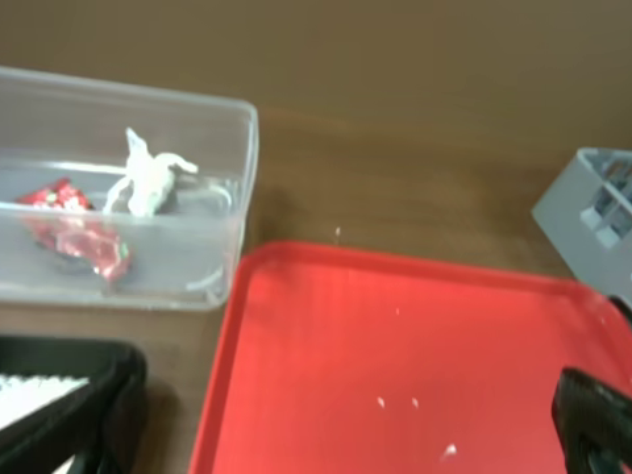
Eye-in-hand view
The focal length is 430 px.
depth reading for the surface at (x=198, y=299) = 0.39 meters.
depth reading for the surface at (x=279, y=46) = 0.59 meters.
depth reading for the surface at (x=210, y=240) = 0.33 meters.
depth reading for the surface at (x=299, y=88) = 0.64 meters.
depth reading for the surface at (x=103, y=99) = 0.43 meters.
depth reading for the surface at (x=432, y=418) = 0.34 meters.
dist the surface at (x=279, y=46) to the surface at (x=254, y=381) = 0.45 meters.
